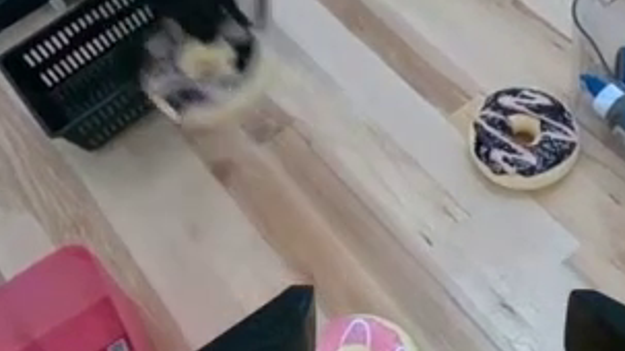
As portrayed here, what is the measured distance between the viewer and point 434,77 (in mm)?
568

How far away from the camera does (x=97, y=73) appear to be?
25.01 inches

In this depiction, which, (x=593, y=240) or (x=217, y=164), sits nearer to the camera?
(x=593, y=240)

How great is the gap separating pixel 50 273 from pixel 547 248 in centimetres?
35.1

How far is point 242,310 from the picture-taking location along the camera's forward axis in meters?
0.498

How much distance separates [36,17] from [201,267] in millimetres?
339

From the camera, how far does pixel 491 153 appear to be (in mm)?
490

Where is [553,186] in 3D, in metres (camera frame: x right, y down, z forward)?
(0.185, 0.009, 0.497)

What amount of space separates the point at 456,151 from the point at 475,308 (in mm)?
130

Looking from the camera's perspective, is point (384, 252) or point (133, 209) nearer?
point (384, 252)

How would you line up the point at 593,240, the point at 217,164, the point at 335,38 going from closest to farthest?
the point at 593,240 < the point at 217,164 < the point at 335,38

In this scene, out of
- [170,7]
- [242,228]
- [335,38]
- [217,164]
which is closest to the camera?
[170,7]

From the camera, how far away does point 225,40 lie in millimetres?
446

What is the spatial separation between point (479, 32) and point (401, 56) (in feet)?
0.239

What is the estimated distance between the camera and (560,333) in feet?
1.449

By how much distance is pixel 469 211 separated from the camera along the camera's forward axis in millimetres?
500

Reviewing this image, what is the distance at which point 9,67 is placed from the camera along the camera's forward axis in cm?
60.4

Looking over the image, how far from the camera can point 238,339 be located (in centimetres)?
8.5

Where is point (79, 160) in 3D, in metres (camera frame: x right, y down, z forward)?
(-0.198, -0.012, 0.598)

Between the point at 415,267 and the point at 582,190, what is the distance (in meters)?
0.140

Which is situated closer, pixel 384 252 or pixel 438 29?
pixel 384 252

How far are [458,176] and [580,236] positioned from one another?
10.2 cm

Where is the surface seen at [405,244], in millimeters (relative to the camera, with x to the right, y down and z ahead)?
(71, 52, 498)
